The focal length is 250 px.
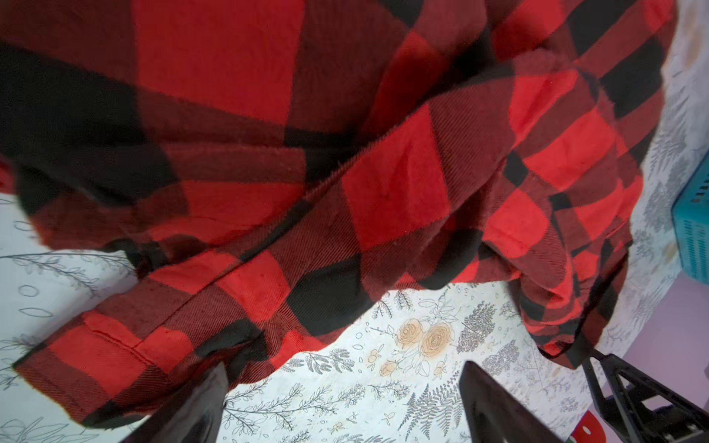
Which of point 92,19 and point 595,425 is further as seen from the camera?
point 595,425

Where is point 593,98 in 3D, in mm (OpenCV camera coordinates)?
(129, -65, 129)

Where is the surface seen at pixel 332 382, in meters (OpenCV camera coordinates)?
(-0.011, 0.121, 0.213)

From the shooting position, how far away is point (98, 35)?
7.1cm

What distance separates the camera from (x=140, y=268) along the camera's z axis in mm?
130

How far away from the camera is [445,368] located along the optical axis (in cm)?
27.5

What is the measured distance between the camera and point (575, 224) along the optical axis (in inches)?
7.26

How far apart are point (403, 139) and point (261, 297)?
0.093 meters

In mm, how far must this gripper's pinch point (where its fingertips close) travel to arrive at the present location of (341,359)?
125

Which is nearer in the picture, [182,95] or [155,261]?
[182,95]

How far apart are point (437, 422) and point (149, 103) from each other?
38.2 centimetres

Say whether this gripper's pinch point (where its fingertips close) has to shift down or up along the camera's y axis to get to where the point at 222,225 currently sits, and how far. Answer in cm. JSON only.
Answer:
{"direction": "up", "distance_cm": 5.3}

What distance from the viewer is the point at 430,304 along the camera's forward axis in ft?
0.760

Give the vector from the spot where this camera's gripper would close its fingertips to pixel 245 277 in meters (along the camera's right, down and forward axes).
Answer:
(-0.047, -0.030, 0.024)

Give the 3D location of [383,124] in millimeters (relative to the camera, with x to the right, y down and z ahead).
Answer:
(17, -46, 114)

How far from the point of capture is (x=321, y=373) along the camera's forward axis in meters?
0.205

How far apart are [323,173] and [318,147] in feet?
0.035

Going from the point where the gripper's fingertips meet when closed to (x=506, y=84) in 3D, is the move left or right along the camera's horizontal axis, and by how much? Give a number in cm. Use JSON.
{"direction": "right", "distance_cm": 6.5}

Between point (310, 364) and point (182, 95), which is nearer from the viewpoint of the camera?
point (182, 95)

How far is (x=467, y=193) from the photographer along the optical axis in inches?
3.88

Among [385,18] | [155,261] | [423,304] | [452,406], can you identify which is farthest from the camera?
[452,406]

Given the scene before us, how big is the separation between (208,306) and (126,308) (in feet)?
0.123

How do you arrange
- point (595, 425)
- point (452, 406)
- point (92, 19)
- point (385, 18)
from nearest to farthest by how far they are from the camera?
point (92, 19), point (385, 18), point (452, 406), point (595, 425)

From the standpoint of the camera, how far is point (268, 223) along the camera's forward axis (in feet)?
0.359

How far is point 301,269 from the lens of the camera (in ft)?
0.373

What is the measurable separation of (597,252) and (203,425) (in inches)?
12.21

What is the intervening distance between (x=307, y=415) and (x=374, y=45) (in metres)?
0.248
